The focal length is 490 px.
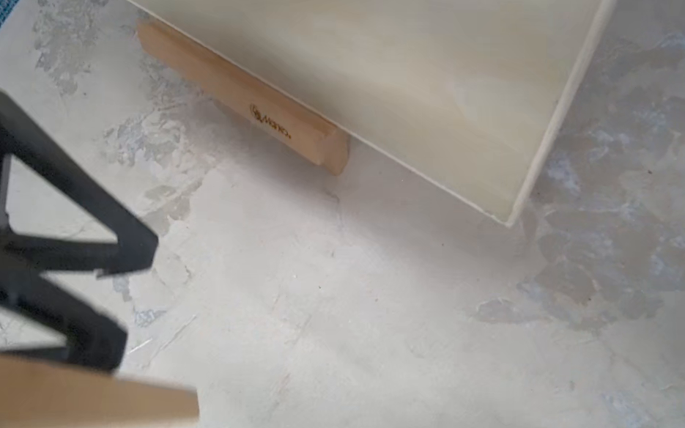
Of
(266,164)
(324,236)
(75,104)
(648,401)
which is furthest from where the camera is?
(75,104)

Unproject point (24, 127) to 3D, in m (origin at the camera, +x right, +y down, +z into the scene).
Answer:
(-0.117, -0.029, 0.173)

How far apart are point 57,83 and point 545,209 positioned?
442mm

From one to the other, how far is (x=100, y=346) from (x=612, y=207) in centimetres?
28.8

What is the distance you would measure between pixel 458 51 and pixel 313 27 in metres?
0.092

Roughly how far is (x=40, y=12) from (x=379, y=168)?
414 millimetres

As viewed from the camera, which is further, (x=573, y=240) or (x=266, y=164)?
(x=266, y=164)

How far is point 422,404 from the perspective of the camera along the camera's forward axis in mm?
289

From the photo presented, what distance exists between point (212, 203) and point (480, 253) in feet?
0.645

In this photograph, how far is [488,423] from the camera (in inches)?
10.96

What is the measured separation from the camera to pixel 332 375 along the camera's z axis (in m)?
0.307

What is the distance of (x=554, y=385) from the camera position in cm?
28.0

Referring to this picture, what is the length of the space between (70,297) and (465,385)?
22.6cm

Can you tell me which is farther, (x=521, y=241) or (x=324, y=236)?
(x=324, y=236)

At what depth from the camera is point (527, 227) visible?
318mm

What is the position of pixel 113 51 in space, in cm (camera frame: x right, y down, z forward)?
(-21.8, -14.1, 46.6)

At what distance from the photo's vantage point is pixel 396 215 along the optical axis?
34.0 centimetres

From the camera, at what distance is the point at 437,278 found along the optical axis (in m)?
0.317

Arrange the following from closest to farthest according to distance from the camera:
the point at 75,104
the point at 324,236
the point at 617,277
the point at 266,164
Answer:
the point at 617,277
the point at 324,236
the point at 266,164
the point at 75,104

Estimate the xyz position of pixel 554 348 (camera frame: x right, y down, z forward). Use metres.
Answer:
(0.117, 0.072, 0.288)

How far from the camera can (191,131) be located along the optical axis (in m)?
0.408

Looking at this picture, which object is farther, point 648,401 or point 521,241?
point 521,241

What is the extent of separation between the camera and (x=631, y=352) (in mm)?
280
